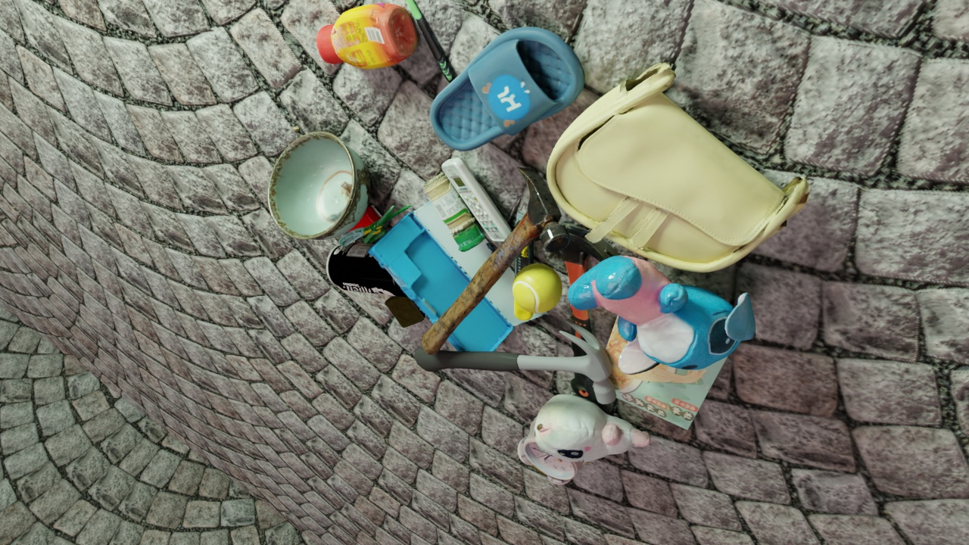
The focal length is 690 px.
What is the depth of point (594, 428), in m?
1.036
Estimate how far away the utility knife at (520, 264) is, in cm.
96.6
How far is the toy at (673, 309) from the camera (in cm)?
78.6
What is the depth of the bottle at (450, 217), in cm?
95.9
